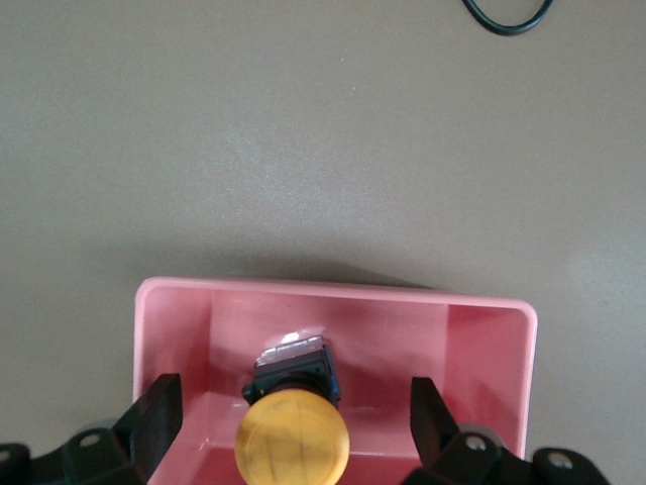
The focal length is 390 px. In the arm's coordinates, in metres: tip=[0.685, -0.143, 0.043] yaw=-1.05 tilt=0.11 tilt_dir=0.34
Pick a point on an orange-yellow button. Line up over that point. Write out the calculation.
Orange-yellow button: pixel (292, 439)
Spot straight below the gripper: (299, 386)
Offset right in the image ~ -0.001 m
Offset up in the image ~ -0.004 m
Image right, in the arm's axes = (cos(yaw), sin(yaw)) = (cos(-1.05), sin(-1.05)) = (0.498, -0.867)
Image up, in the arm's axes = (-sin(yaw), cos(yaw)) = (0.867, 0.498)
Move = offset right * image right + offset up * image up = -0.001 * (0.498, -0.867) + (-0.004) * (0.867, 0.498) = (-0.004, -0.001) m
New position = tip + move = (0.685, -0.143) + (-0.004, -0.001) = (0.681, -0.144) m
Distance to move = sqrt((-0.004)**2 + (-0.001)**2) = 0.004 m
Lined up already (within 0.02 m)? 0.004 < 0.02, so yes
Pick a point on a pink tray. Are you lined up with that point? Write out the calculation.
Pink tray: pixel (332, 295)
Spot straight below the gripper: (299, 386)
Offset right in the image ~ 0.014 m
Offset up in the image ~ 0.041 m
Image right, in the arm's axes = (cos(yaw), sin(yaw)) = (cos(-1.05), sin(-1.05)) = (0.498, -0.867)
Image up, in the arm's axes = (-sin(yaw), cos(yaw)) = (0.867, 0.498)
Move = offset right * image right + offset up * image up = 0.014 * (0.498, -0.867) + 0.041 * (0.867, 0.498) = (0.043, 0.008) m
New position = tip + move = (0.685, -0.143) + (0.043, 0.008) = (0.728, -0.135) m
Distance to move = sqrt(0.043**2 + 0.008**2) = 0.044 m
Lined up (within 0.02 m)? 0.044 >= 0.02, so no
